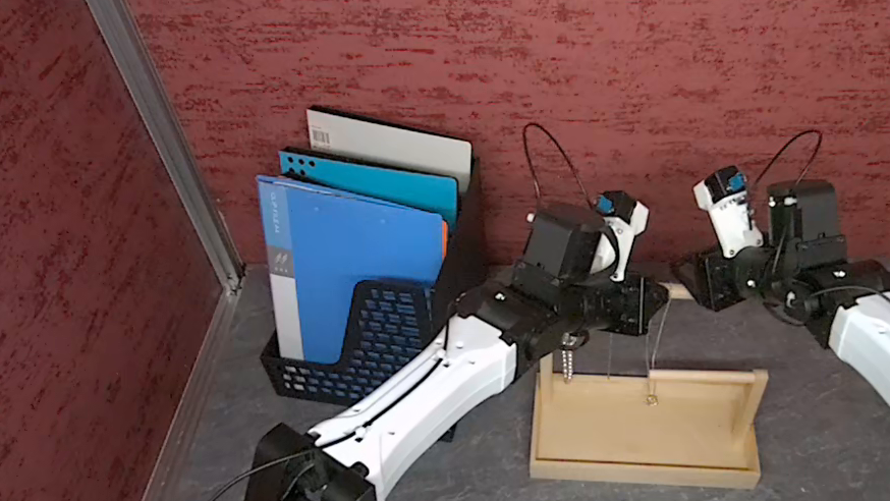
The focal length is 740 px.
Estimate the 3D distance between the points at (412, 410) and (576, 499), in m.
0.47
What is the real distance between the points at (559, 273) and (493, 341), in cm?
10.2
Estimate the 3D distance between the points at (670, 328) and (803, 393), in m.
0.22
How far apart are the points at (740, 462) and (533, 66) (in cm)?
60.1
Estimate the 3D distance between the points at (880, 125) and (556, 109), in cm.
46.5
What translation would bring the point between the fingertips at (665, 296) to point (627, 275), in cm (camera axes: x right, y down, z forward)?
-5.3, -1.6, -9.2
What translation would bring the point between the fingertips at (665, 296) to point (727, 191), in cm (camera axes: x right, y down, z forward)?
5.6, -10.7, -6.4
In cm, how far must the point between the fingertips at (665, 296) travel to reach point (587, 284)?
14.7
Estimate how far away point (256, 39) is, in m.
0.95
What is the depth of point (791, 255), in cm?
70.0
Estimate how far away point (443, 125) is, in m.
1.05
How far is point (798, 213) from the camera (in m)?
0.69
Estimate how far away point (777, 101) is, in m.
1.02
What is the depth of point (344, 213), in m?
0.89
